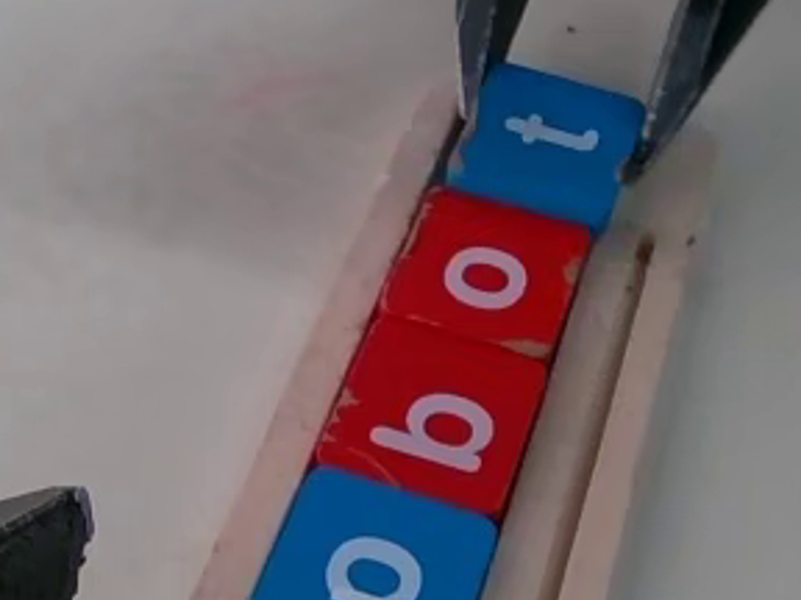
Give me the range from the camera to the red tile at (488, 273). Answer in millimetres. Return JSON.
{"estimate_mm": 198}
gripper aperture needed for the red tile at (488, 273)? Answer in millimetres. Return JSON.
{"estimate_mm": 30}
